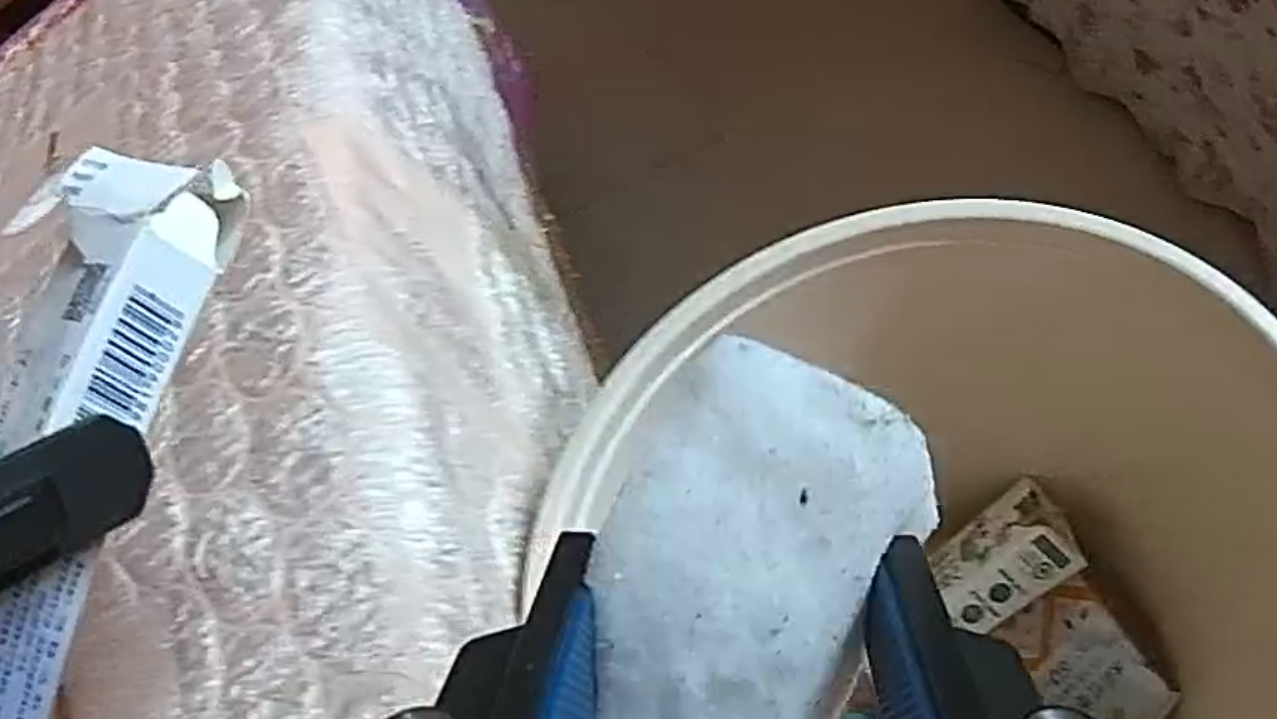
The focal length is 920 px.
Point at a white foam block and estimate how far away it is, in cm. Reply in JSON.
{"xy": [771, 479], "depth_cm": 10.6}
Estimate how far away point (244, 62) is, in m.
0.385
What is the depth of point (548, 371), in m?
0.403
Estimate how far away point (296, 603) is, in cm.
19.7
